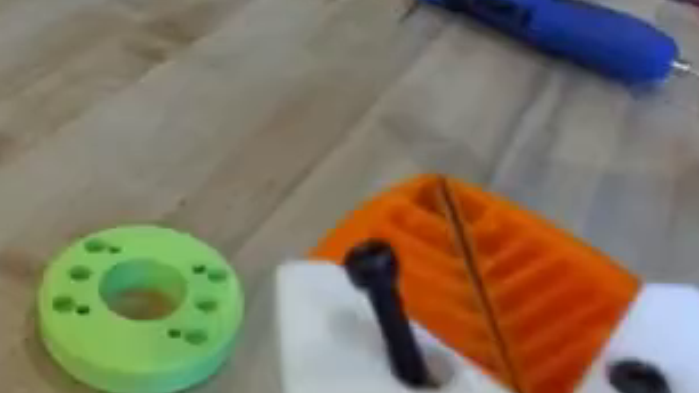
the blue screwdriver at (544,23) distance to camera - 65.2 centimetres.
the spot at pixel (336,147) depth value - 51.1 centimetres.
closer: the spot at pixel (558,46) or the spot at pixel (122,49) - The spot at pixel (122,49).
